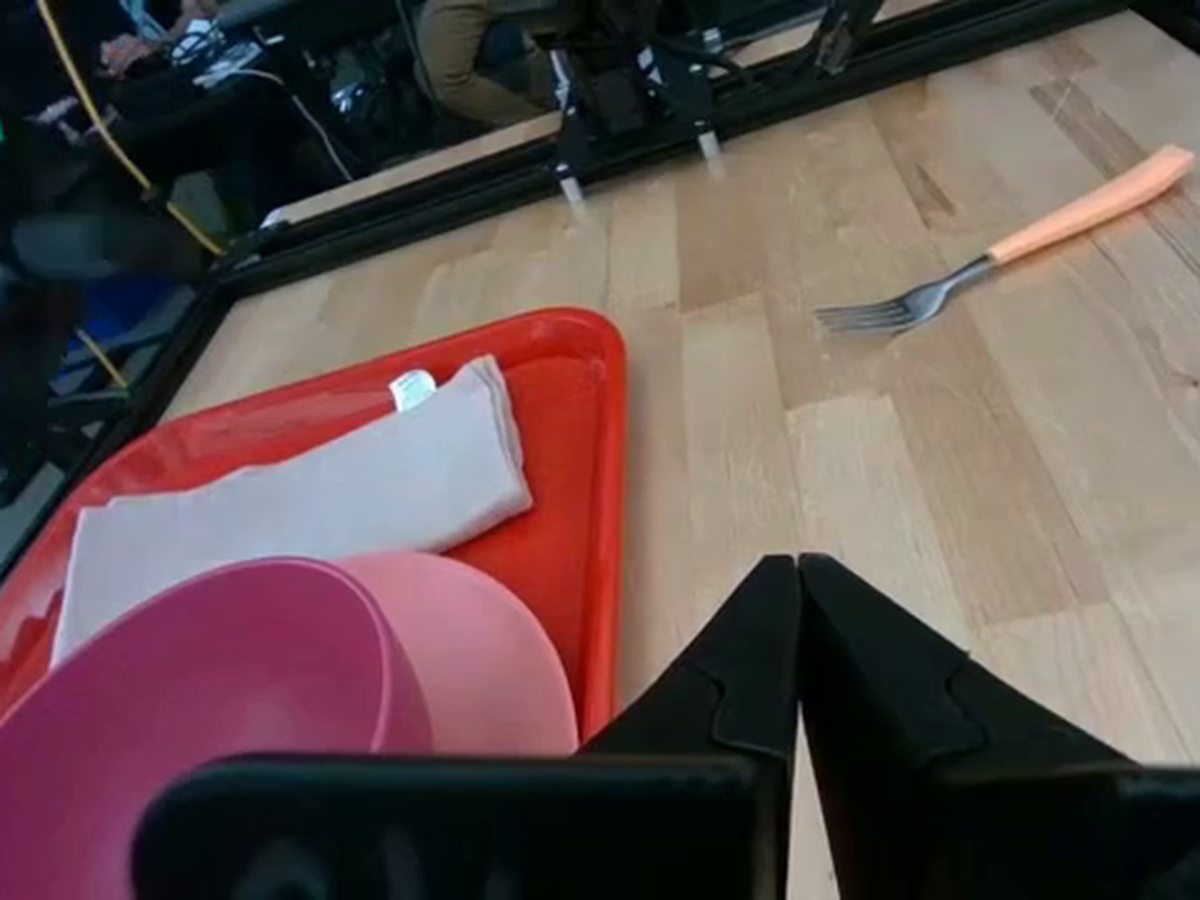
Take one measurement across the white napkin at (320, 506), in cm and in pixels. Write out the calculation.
Physical size ≈ 24.7 cm
Edges: (63, 606), (516, 432)
Size in pixels = √((516 − 63)² + (606 − 432)²) = 485 px
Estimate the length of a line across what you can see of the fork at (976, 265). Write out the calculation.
Physical size ≈ 19.5 cm
Edges: (836, 332), (1193, 164)
Size in pixels = √((1193 − 836)² + (332 − 164)²) = 395 px
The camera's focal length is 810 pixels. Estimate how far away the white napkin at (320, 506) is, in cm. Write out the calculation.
Depth = focal length × physical size / size in pixels = 810 × 24.7 / 485 = 41.3 cm
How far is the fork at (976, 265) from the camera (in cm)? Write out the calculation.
Depth = focal length × physical size / size in pixels = 810 × 19.5 / 395 = 40.0 cm
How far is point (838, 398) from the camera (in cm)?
36.9
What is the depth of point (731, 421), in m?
0.381
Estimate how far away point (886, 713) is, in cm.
6.5
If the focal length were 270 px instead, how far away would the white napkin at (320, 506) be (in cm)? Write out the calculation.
Depth = focal length × physical size / size in pixels = 270 × 24.7 / 485 = 13.8 cm
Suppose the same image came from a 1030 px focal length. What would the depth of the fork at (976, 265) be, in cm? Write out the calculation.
Depth = focal length × physical size / size in pixels = 1030 × 19.5 / 395 = 50.8 cm
